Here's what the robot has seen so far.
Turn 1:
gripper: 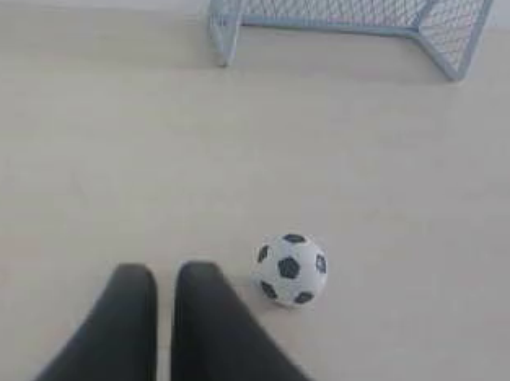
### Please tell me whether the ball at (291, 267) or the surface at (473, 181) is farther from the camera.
The surface at (473, 181) is farther.

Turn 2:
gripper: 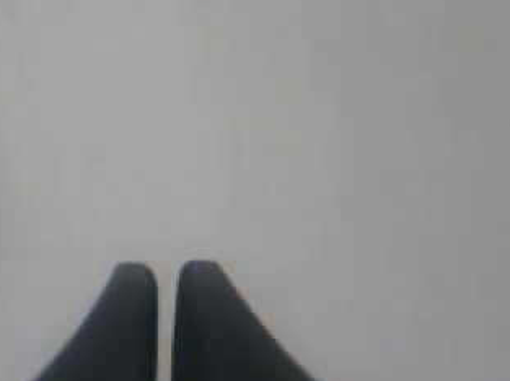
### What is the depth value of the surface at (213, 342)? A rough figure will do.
Close to 9 cm.

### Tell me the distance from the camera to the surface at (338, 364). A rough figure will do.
Depth: 22 cm.

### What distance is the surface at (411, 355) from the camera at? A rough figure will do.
Estimated at 22 cm.

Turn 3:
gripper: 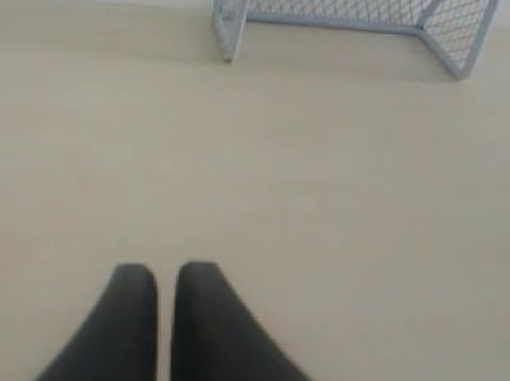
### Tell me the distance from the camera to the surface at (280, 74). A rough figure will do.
62 cm, roughly.

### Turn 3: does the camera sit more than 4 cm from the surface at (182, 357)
yes

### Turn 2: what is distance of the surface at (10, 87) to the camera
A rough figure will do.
It's roughly 21 cm from the lens.

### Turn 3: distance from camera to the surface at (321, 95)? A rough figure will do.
The depth is 60 cm.

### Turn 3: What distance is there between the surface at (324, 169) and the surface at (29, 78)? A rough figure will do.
Roughly 21 cm in a straight line.

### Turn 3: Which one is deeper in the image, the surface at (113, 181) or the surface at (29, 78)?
The surface at (29, 78), it's more distant.

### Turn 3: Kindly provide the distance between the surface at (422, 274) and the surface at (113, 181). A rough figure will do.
It comes to 18 cm.

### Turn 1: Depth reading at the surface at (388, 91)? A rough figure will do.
The camera is 63 cm from the surface at (388, 91).

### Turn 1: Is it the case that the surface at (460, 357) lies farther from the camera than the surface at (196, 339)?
yes

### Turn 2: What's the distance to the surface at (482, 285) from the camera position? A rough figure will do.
That's 21 cm.

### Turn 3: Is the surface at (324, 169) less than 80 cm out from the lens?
yes

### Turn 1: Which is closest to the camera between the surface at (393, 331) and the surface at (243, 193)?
It looks like the surface at (393, 331) is nearer.

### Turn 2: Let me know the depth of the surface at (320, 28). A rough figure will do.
Estimated at 19 cm.

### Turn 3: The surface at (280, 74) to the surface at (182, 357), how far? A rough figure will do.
Approximately 53 cm.

